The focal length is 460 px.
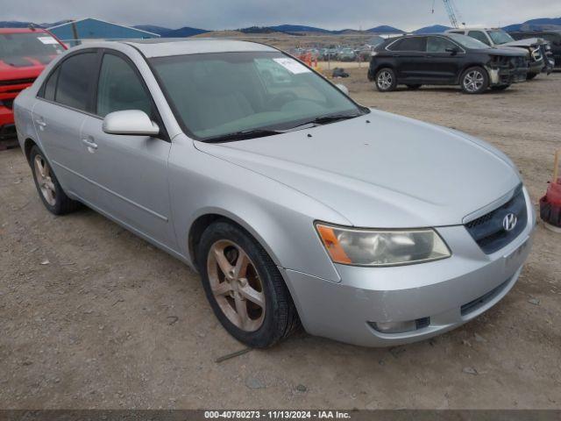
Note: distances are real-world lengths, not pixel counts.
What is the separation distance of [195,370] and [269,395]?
1.46 feet

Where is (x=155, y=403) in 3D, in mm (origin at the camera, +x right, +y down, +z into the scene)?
(-615, 947, 2281)

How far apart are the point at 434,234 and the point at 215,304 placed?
1393 mm

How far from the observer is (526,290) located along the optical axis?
304cm

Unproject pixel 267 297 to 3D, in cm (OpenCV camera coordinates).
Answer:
(-6, 44, 231)

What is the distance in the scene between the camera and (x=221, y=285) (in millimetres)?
2707

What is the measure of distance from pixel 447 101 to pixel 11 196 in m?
9.61

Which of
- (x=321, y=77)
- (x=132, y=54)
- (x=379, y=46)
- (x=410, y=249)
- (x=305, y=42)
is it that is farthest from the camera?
(x=305, y=42)

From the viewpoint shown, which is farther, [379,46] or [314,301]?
[379,46]

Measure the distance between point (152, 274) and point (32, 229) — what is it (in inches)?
68.1

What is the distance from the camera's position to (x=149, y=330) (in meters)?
2.84

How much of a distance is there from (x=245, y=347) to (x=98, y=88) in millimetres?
2284

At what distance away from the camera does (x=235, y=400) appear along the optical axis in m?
2.27

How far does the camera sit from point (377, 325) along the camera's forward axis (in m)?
2.07

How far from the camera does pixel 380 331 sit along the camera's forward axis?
6.87 feet

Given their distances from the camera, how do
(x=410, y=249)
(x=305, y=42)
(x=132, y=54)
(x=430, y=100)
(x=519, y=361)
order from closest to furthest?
(x=410, y=249)
(x=519, y=361)
(x=132, y=54)
(x=430, y=100)
(x=305, y=42)

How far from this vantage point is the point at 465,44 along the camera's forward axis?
40.1 ft

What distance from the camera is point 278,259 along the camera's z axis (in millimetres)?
2168

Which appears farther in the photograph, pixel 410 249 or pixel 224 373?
pixel 224 373

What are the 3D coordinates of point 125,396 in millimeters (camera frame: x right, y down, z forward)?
(-776, 934, 2324)

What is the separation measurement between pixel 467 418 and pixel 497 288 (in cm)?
65

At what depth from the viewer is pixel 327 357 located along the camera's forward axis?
100 inches

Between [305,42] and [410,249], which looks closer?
[410,249]
